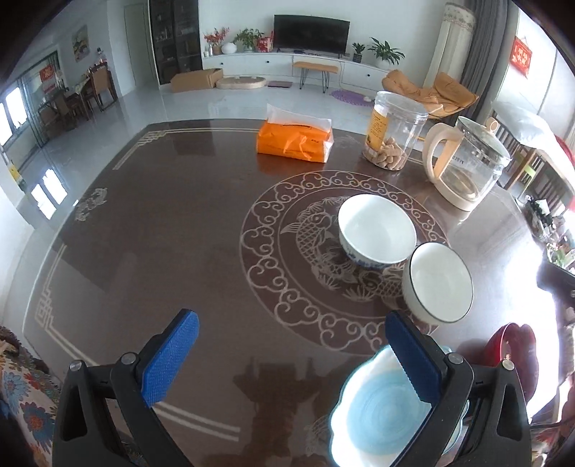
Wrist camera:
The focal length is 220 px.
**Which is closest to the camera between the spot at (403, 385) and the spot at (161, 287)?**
the spot at (403, 385)

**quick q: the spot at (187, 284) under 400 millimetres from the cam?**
yes

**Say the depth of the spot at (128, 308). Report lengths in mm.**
244 millimetres

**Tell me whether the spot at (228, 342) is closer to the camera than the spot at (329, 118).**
yes

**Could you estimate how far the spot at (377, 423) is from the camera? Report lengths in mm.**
180 millimetres

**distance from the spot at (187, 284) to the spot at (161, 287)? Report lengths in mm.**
41 millimetres

